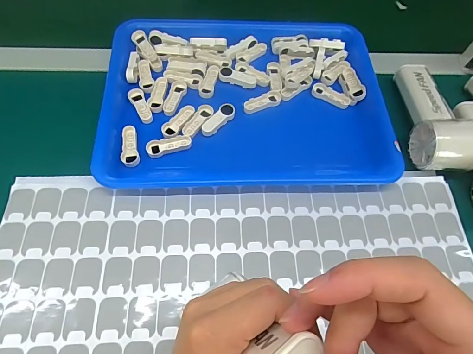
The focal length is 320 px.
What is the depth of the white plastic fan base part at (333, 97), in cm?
41.6
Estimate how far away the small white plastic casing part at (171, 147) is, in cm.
36.9
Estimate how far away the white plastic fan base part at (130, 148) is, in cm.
36.5
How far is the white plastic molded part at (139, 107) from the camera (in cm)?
39.4
